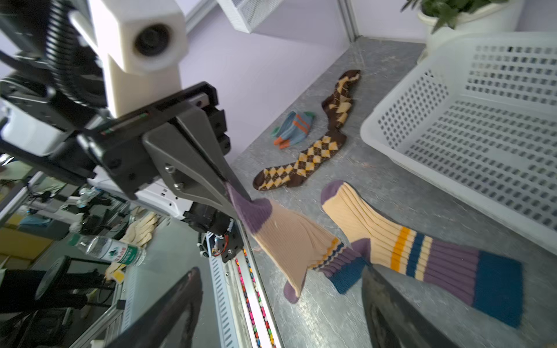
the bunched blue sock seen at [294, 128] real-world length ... 0.144 meters.
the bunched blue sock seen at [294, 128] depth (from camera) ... 0.578 meters.
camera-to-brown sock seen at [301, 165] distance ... 0.538 meters.
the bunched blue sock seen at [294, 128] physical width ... 0.082 meters.
